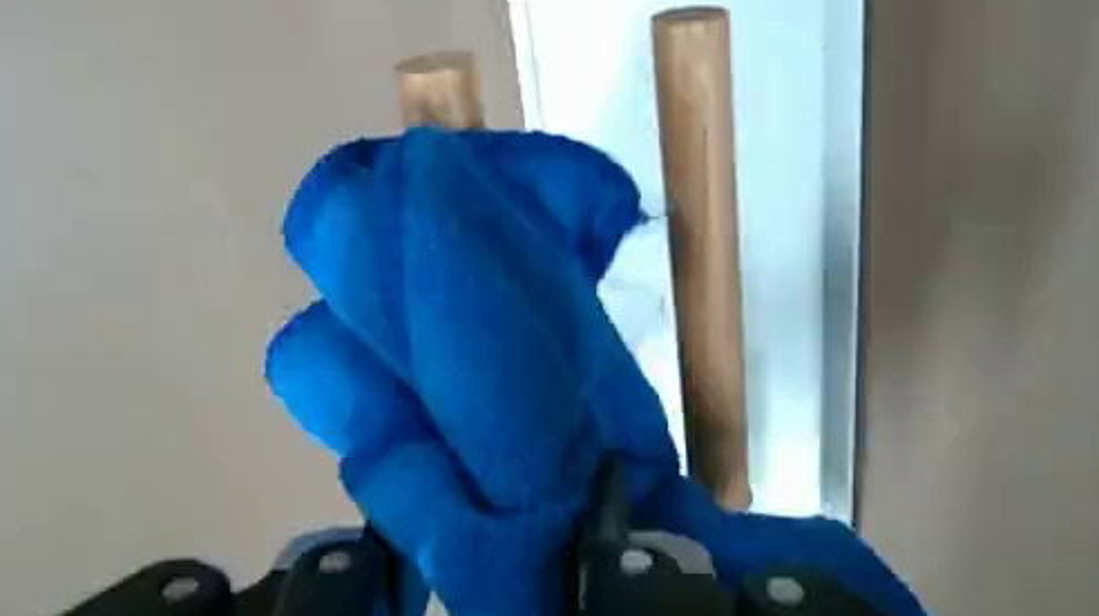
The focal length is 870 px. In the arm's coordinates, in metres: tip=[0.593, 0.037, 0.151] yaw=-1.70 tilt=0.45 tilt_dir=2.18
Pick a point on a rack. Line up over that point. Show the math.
Rack: pixel (805, 110)
Where the gripper would land: (693, 182)
Offset right in the image ≈ 0.033 m
Offset up in the image ≈ 0.031 m
Image right, in the arm's axes = (cos(yaw), sin(yaw)) = (cos(-1.70), sin(-1.70)) = (-0.129, -0.992)
Image up, in the arm's axes = (-sin(yaw), cos(yaw)) = (0.992, -0.129)
Move = offset right × image right + offset up × image up = 0.033 × (-0.129, -0.992) + 0.031 × (0.992, -0.129) = (0.026, -0.037) m
New position = tip + move = (0.593, 0.037) + (0.026, -0.037) = (0.619, 0.000) m
Distance to move = √(0.026² + (-0.037)²) = 0.045 m
Already lined up (within 0.02 m)? 0.045 ≥ 0.02, so no
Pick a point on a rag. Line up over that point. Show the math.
Rag: pixel (485, 358)
Where the gripper would land: (693, 182)
Offset right in the image ≈ 0.007 m (as if seen from straight overhead; perspective puts the point's pixel left of the landing spot)
Offset up in the image ≈ 0.044 m (as if seen from straight overhead; perspective puts the point's pixel below the landing spot)
Image right, in the arm's axes = (cos(yaw), sin(yaw)) = (cos(-1.70), sin(-1.70)) = (-0.129, -0.992)
Image up, in the arm's axes = (-sin(yaw), cos(yaw)) = (0.992, -0.129)
Move = offset right × image right + offset up × image up = 0.007 × (-0.129, -0.992) + 0.044 × (0.992, -0.129) = (0.043, -0.013) m
New position = tip + move = (0.593, 0.037) + (0.043, -0.013) = (0.636, 0.024) m
Distance to move = √(0.043² + (-0.013)²) = 0.045 m
Already lined up (within 0.02 m)? 0.045 ≥ 0.02, so no
